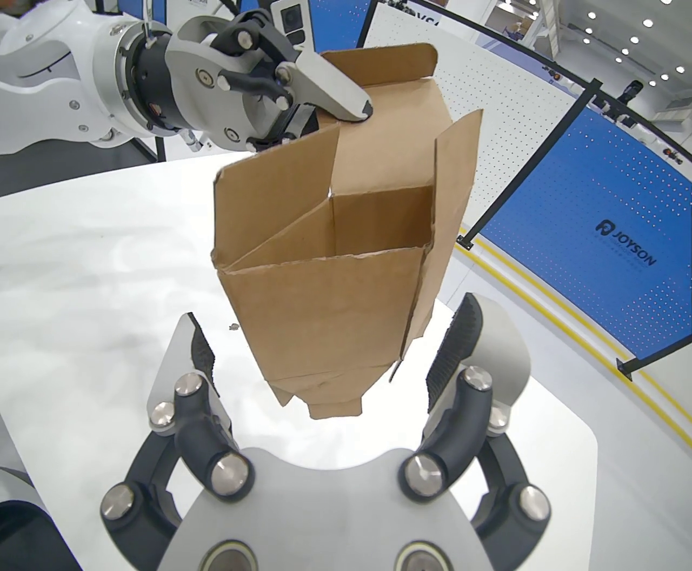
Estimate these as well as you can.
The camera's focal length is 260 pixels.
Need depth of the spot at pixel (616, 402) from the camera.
From where the picture was taken, the spot at pixel (616, 402) is about 151.7 cm away.
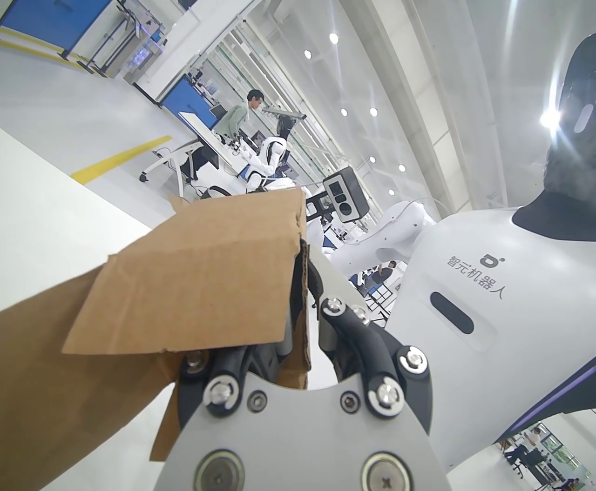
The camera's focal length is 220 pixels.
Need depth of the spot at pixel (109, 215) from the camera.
From where the picture was taken, the spot at pixel (109, 215) is about 50.7 cm away.
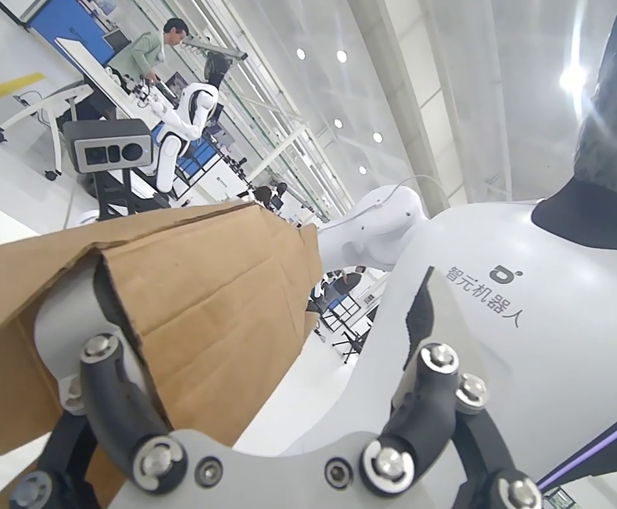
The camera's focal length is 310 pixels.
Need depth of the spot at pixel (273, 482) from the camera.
From where the picture was taken, the spot at pixel (273, 482) is about 5.5 cm away.
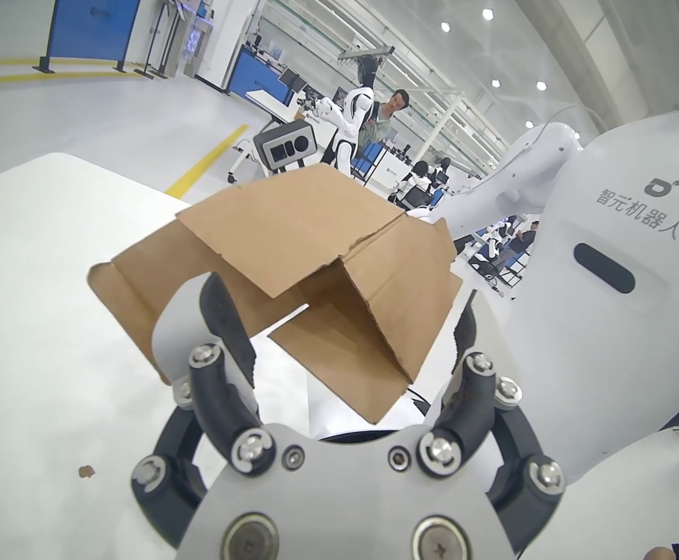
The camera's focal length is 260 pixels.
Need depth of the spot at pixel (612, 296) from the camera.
From where the picture was taken, the spot at pixel (612, 296) is about 22.2 cm away.
